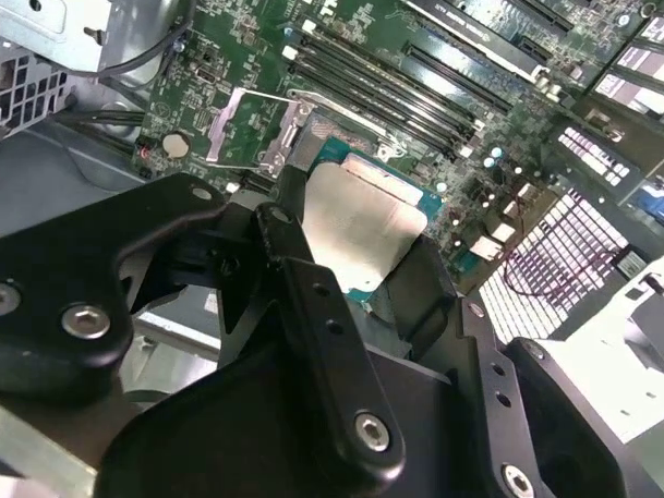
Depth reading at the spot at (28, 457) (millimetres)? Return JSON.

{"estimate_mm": 57}

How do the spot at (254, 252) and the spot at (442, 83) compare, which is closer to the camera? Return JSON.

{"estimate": "spot at (254, 252)"}

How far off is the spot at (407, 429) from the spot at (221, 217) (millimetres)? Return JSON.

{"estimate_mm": 67}

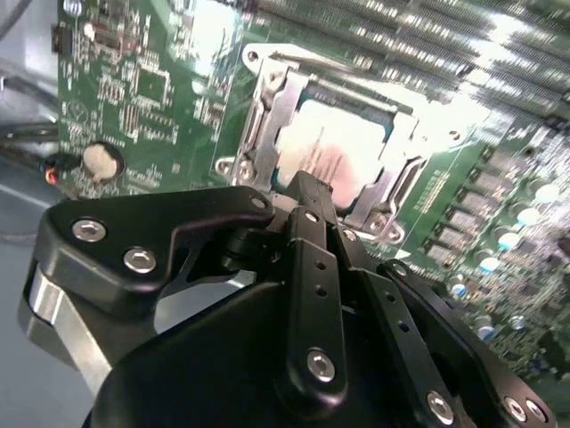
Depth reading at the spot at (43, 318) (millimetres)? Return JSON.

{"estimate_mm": 76}

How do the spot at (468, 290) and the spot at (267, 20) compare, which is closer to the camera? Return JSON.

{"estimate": "spot at (267, 20)"}

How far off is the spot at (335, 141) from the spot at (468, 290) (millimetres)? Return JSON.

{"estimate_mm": 108}

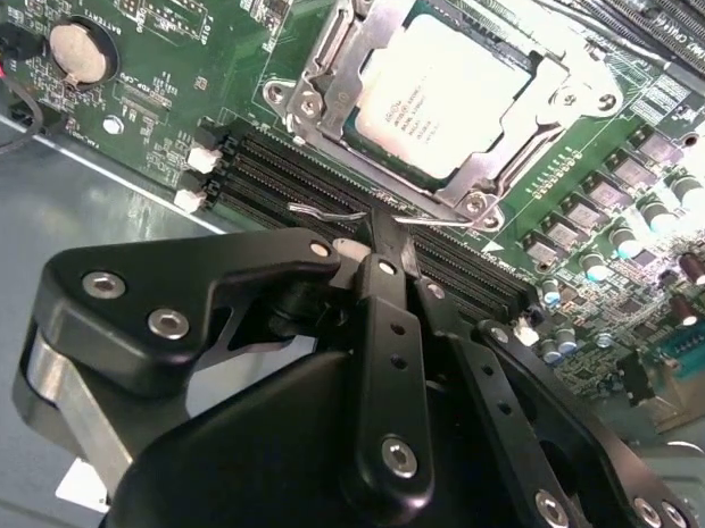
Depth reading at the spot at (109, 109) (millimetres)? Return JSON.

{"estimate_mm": 174}

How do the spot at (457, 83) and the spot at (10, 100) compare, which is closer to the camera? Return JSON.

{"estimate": "spot at (457, 83)"}

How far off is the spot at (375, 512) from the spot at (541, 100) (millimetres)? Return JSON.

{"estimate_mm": 130}

